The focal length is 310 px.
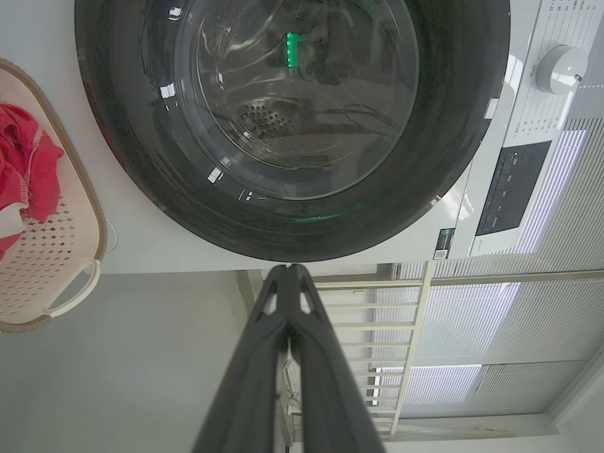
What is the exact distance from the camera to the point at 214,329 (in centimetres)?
136.5

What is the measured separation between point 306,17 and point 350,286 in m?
1.646

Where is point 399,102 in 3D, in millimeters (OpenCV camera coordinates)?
(130, -165, 411)

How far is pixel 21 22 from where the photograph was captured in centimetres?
37.7

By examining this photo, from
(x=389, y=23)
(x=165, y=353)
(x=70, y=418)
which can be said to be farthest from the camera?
(x=165, y=353)

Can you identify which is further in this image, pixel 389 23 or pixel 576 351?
pixel 576 351

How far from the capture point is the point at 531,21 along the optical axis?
0.337 meters

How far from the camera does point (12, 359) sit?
45.0 cm

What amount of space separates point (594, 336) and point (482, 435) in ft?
4.062

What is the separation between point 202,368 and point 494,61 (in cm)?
133.2

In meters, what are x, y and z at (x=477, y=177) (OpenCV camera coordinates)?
(0.260, -0.073, 0.453)

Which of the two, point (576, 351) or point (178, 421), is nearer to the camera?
point (178, 421)

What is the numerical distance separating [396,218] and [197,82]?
0.329 m

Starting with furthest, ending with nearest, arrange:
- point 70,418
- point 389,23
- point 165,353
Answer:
1. point 165,353
2. point 70,418
3. point 389,23

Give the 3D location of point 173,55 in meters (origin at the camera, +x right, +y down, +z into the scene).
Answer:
(-0.164, -0.220, 0.393)

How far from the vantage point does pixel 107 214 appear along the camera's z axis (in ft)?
1.626

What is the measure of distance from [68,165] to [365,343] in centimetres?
200.9

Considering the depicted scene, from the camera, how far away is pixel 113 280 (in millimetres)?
700

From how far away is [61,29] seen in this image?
377mm

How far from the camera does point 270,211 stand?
494mm

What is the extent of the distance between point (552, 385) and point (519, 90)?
3.087 metres

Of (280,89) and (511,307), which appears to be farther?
(511,307)

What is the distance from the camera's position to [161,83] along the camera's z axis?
15.66 inches
